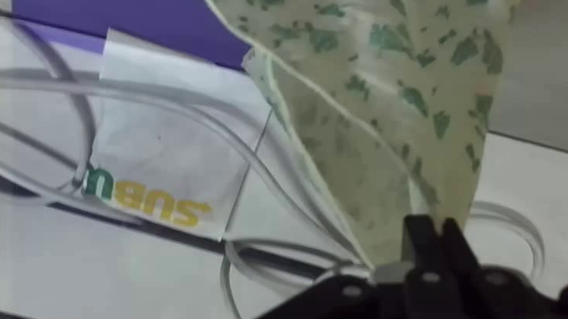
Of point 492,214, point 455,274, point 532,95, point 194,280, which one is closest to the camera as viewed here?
point 455,274

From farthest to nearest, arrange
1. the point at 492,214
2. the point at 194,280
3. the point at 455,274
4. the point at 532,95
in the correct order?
the point at 194,280 > the point at 492,214 > the point at 532,95 > the point at 455,274

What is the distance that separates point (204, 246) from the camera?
51.2 centimetres

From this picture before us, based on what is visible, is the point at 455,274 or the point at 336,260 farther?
the point at 336,260

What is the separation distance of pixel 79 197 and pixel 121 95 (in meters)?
0.12

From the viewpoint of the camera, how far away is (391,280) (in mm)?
135

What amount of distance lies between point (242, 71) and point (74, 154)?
159 mm

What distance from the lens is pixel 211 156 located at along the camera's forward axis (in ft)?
1.49

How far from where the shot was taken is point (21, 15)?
1.360 ft

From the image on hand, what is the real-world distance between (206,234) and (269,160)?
0.321 ft

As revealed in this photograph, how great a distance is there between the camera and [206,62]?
41.6 centimetres

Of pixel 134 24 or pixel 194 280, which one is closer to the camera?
pixel 134 24

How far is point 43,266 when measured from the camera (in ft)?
1.78

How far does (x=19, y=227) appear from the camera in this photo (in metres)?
0.52

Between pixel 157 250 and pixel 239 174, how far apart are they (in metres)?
0.12

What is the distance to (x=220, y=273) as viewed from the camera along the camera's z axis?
1.728 feet

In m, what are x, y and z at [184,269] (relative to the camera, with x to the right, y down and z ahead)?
(-0.092, 0.102, 0.529)

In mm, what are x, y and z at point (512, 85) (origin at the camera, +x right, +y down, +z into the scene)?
(167, -54, 405)

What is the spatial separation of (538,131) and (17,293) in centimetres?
49.9

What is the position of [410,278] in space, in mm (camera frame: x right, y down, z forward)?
(29, 27, 125)

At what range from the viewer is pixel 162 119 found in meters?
0.44

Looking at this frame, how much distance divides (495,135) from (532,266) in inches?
5.70
